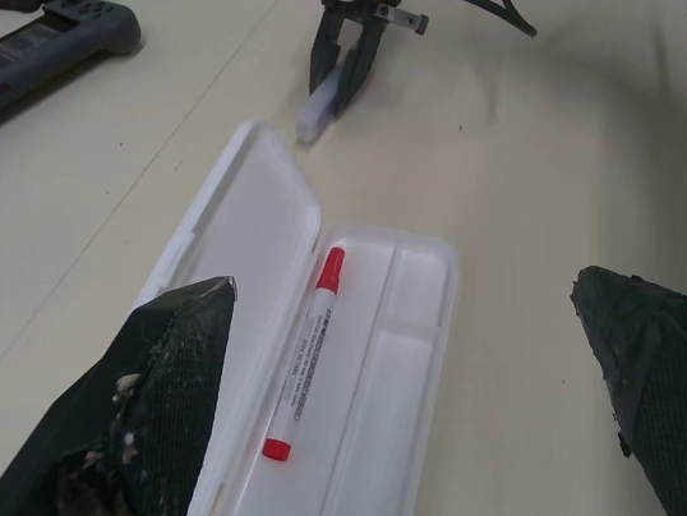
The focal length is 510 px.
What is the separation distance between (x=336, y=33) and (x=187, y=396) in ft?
1.14

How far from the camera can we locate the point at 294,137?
14.96 inches

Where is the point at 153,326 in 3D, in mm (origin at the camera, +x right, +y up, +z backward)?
(-28, -10, -75)

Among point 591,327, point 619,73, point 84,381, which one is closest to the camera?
point 84,381

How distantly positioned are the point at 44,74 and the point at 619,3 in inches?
20.24

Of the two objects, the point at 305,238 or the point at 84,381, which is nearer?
the point at 84,381

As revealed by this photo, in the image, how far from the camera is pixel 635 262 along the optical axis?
0.978ft

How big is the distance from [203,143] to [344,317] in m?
0.19

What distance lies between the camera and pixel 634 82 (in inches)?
15.39

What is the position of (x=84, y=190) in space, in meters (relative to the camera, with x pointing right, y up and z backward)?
(-0.187, 0.049, -0.370)

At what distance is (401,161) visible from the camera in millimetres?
358

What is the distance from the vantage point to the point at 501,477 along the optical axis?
24.0cm

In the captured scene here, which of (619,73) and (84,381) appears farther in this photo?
(619,73)

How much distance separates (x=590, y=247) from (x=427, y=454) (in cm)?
16.4

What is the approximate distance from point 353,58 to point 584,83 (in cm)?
18.9

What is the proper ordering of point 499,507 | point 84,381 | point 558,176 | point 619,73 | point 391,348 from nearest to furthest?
point 84,381
point 499,507
point 391,348
point 558,176
point 619,73

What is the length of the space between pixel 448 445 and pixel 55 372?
223mm

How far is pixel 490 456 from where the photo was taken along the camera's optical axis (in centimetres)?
24.5

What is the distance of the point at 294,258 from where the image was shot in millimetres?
296

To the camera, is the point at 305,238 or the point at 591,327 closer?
the point at 591,327

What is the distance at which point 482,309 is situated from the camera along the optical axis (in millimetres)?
289

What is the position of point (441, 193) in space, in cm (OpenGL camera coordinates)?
(6.6, 4.4, -33.9)

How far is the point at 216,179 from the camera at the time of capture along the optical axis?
0.23m
